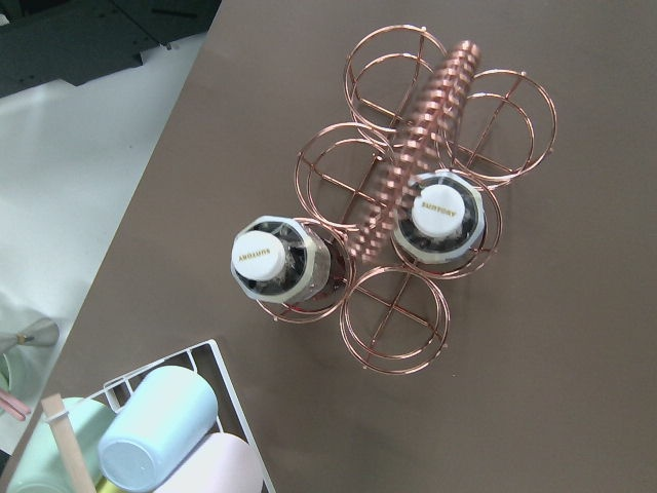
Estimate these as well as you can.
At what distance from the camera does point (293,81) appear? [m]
0.510 metres
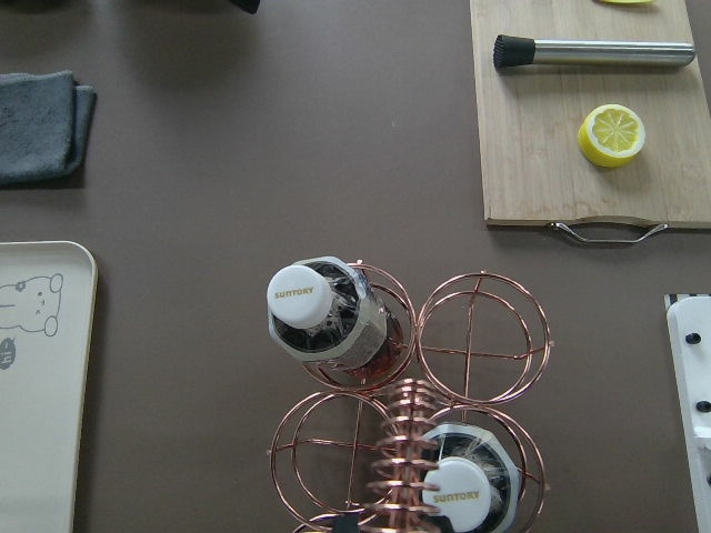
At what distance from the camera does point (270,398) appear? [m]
0.461 metres
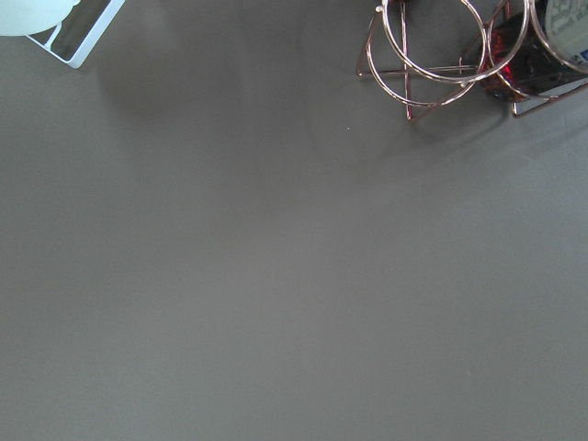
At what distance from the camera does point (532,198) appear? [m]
0.374 metres
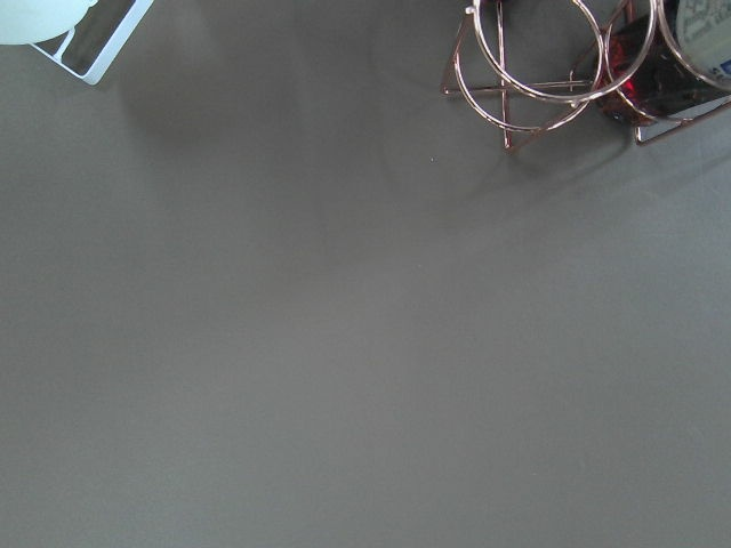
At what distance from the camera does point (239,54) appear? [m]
0.371 metres
